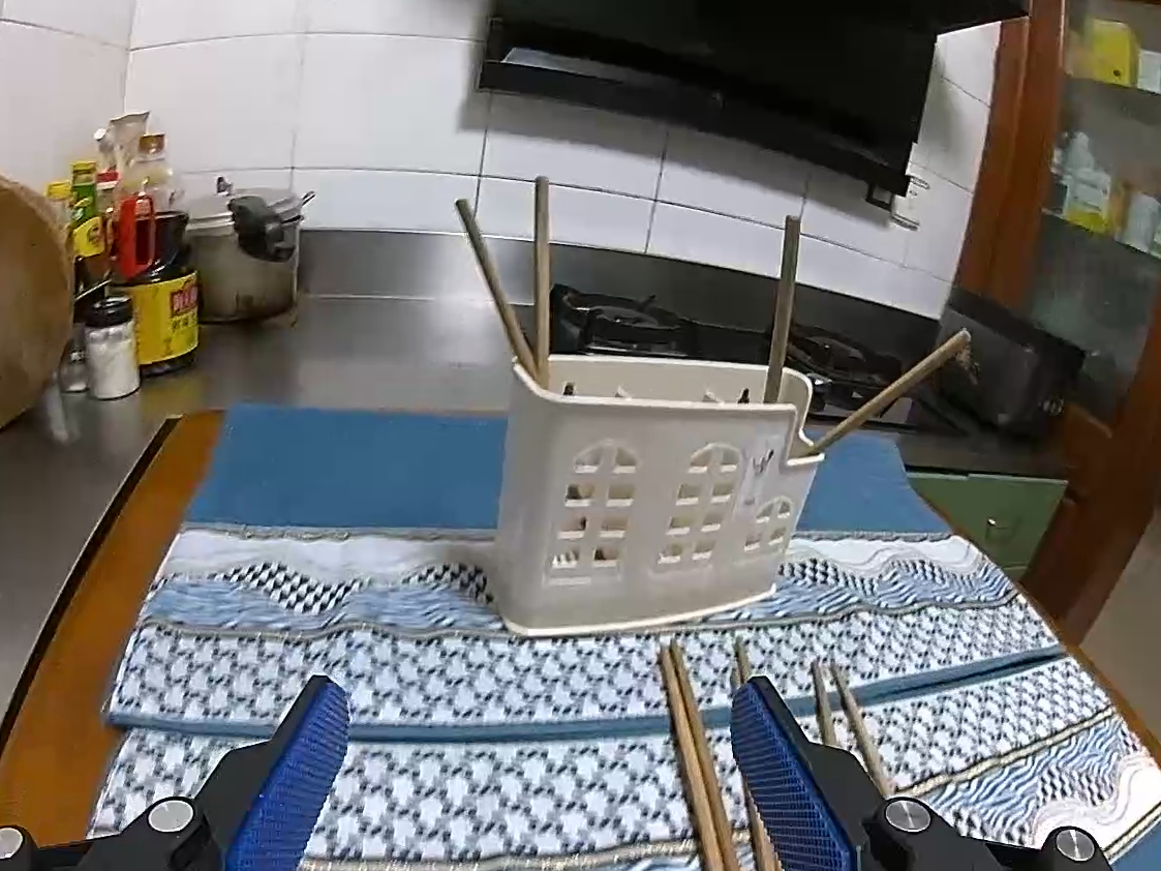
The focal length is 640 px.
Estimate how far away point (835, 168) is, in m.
1.02
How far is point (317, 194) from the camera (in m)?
0.94
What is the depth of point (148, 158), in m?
0.55
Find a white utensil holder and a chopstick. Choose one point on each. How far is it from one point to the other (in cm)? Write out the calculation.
White utensil holder: at (655, 488), depth ≈ 32.2 cm
Chopstick: at (954, 348), depth ≈ 30.3 cm
Difference in the image plane ≈ 19.9 cm
Depth difference = 32.2 - 30.3 = 1.9 cm
Distance = √(difference in the image plane² + depth difference²) = √(19.9² + 1.9²) = 20.0 cm
